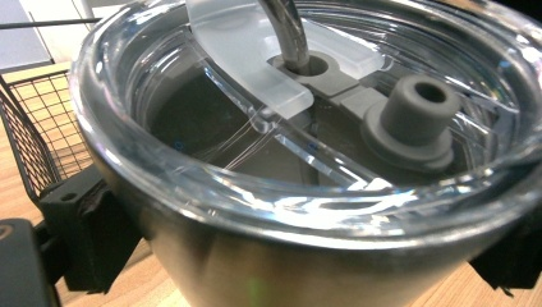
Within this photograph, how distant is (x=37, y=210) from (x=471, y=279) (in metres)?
0.367

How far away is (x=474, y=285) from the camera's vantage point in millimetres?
219

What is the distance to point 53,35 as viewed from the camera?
181.3 cm

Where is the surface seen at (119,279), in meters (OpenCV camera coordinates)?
(-0.113, 0.094, 0.205)

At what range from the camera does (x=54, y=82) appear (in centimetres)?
37.3

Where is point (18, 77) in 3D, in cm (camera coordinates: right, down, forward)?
(-34.5, -10.4, 37.7)

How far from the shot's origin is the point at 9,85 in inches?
9.09

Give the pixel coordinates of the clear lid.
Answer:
[307,115]

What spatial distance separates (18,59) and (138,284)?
5.780ft

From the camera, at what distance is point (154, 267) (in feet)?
0.699

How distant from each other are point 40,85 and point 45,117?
8.1 centimetres

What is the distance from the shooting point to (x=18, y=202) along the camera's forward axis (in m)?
0.243

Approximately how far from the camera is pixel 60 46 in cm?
172.2

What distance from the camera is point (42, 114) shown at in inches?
12.78
